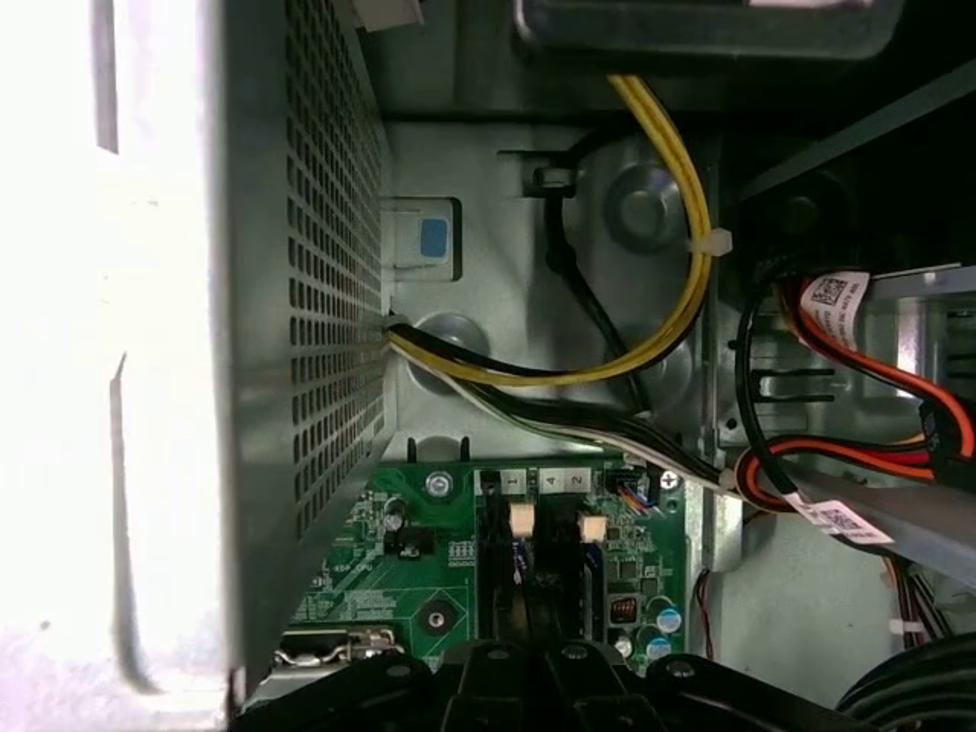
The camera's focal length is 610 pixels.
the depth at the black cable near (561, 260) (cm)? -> Relative to the camera, the black cable near (561, 260) sits at a depth of 19.8 centimeters.
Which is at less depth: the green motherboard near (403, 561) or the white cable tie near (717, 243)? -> The nearer to the camera, of the green motherboard near (403, 561) and the white cable tie near (717, 243), is the white cable tie.
